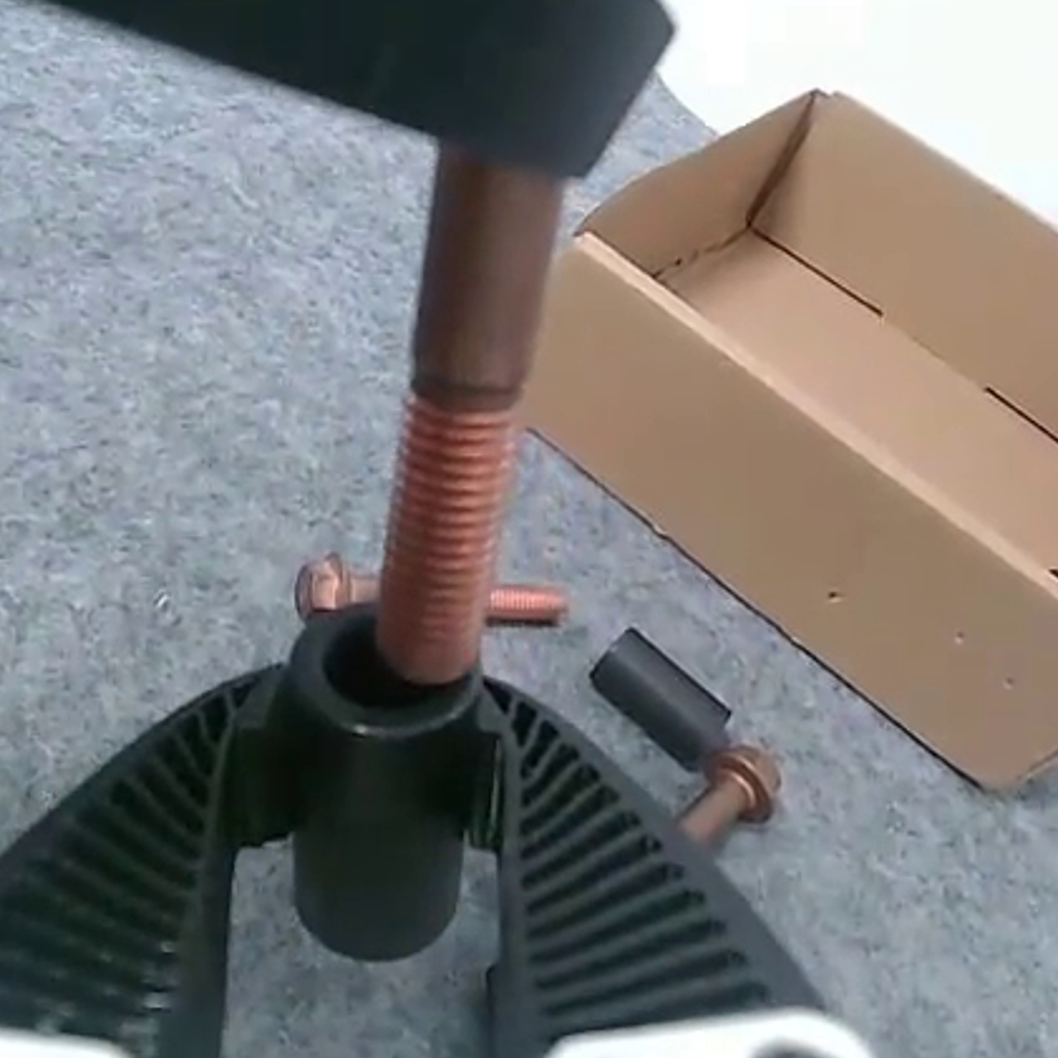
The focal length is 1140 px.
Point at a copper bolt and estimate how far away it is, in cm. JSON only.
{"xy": [744, 779], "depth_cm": 28.1}
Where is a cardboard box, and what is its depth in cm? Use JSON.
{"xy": [930, 432], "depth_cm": 41.9}
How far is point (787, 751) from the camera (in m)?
0.31
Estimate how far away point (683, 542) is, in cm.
33.9
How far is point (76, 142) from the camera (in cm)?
38.0
